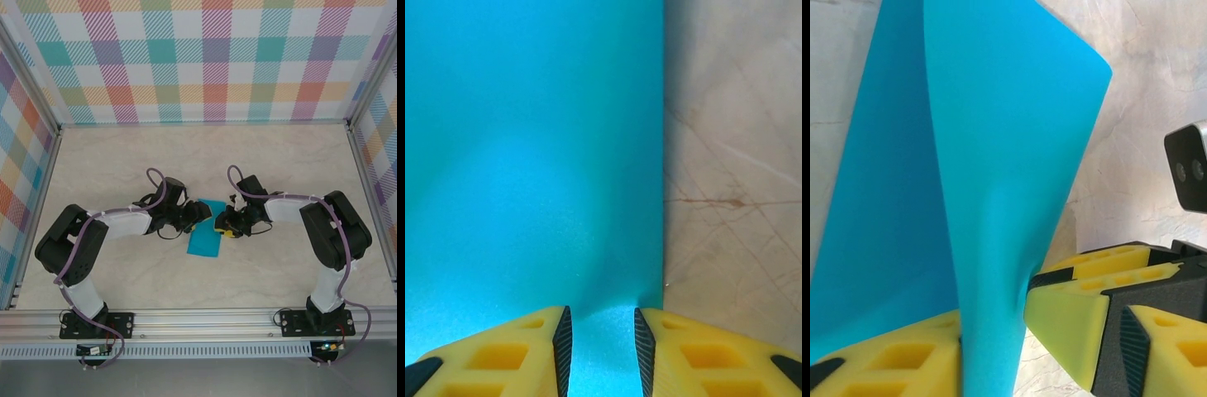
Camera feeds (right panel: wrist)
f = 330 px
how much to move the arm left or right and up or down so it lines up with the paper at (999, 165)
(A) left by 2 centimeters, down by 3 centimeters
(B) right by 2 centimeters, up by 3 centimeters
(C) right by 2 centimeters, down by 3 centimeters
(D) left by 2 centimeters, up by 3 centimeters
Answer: D
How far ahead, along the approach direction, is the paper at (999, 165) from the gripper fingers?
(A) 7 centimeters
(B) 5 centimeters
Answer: B
